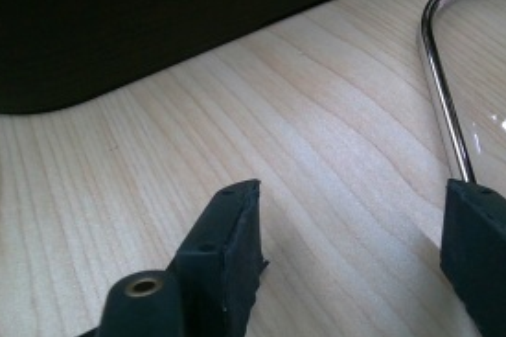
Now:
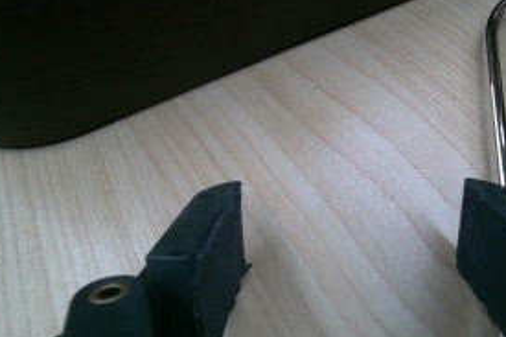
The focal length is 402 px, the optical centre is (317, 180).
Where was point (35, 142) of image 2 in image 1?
[43, 107]
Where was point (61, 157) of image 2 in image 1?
[68, 120]
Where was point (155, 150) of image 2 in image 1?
[156, 111]
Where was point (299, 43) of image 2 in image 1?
[285, 16]
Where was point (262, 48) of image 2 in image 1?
[252, 20]
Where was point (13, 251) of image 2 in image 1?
[28, 202]
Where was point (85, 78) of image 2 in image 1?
[91, 42]
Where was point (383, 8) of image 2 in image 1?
out of view
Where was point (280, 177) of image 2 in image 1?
[273, 131]
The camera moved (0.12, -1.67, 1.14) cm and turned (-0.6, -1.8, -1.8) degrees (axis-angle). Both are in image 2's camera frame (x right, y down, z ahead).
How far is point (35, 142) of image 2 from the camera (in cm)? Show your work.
Match in image 1: (43, 107)
Lens distortion: small
With the camera's turn undone = (43, 107) rotated by (0.6, 1.8, 1.8) degrees = (63, 96)
Parallax in y = 96 - 142 = -46 px
Pixels from centre = 96 - 180 = -84 px
Depth = (focal length * move down - pixels from centre * move ahead) / parallax = (402 * (-1.67) - (-84) * 1.14) / (-46) = (-671.34 - (-95.76)) / (-46) = -575.58 / (-46) = 12.5 cm
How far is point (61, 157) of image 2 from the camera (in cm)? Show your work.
Match in image 1: (68, 120)
Lens distortion: small
With the camera's turn undone = (68, 120) rotated by (0.6, 1.8, 1.8) degrees = (87, 109)
Parallax in y = 109 - 157 = -48 px
Pixels from centre = 109 - 180 = -71 px
Depth = (focal length * move down - pixels from centre * move ahead) / parallax = (402 * (-1.67) - (-71) * 1.14) / (-48) = (-671.34 - (-80.94)) / (-48) = -590.4 / (-48) = 12.3 cm
